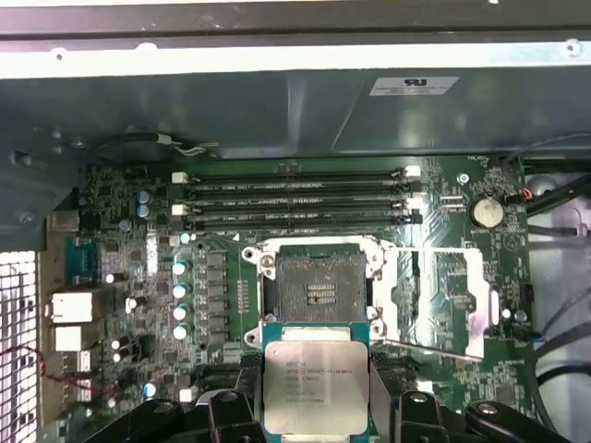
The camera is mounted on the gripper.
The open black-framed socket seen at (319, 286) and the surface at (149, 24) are 18.1 cm apart.
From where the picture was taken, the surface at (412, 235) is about 24.6 cm away.
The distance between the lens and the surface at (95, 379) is 22.9 cm.
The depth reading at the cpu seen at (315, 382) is 14.9 cm.
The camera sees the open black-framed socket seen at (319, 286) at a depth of 24.0 cm.
